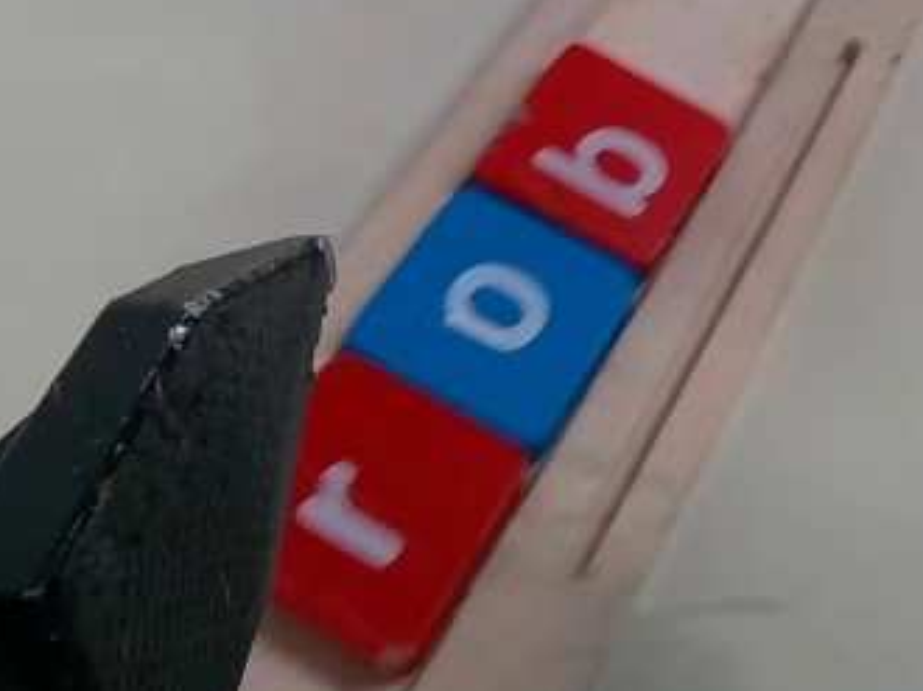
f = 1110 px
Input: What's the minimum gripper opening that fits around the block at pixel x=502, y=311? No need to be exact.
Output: 31 mm
